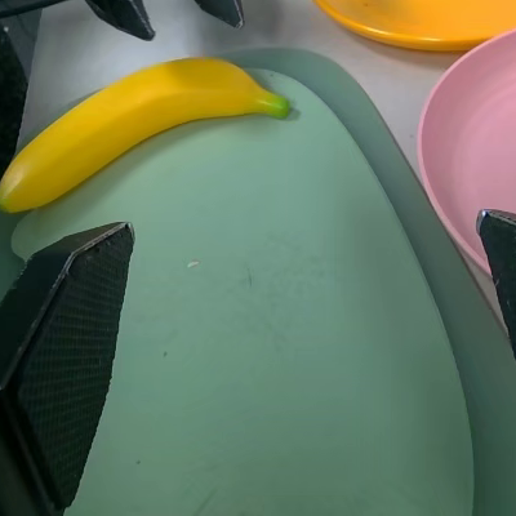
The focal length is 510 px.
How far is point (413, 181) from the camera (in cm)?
23.4
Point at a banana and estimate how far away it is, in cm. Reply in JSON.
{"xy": [165, 96], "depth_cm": 27.1}
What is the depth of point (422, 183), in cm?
23.5
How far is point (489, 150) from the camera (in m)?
0.239
